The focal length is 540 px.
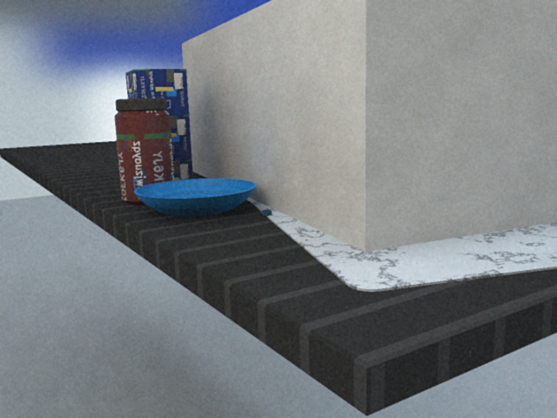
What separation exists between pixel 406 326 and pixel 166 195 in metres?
0.414

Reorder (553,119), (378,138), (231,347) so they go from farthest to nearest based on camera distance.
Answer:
(231,347) → (553,119) → (378,138)

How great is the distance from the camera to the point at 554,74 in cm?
47.1

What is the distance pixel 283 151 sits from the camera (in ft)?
1.840

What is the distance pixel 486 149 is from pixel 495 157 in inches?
0.52

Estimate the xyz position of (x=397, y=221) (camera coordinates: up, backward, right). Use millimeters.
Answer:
(-10, -434, 96)

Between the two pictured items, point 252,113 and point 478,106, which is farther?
point 252,113

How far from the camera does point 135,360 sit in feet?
5.388

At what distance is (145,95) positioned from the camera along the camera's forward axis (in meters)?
0.708

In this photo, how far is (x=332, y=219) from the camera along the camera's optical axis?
0.475 metres

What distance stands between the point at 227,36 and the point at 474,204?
1.294 feet

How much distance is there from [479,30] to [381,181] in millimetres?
147

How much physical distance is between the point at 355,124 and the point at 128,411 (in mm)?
1199

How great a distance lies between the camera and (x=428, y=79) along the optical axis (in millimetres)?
422

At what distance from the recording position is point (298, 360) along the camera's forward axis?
30.2 cm

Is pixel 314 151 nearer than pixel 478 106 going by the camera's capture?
No

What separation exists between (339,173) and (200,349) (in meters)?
1.366

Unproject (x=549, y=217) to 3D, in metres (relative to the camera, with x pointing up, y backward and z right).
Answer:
(-0.008, -0.500, 0.253)

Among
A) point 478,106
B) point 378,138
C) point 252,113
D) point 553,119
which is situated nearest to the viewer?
point 378,138

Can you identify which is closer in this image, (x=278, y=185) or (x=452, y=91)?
(x=452, y=91)

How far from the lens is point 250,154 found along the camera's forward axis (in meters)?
0.658

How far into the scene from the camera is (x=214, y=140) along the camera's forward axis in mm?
800

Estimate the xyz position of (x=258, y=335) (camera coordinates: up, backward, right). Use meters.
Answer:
(-0.080, -0.341, -0.013)
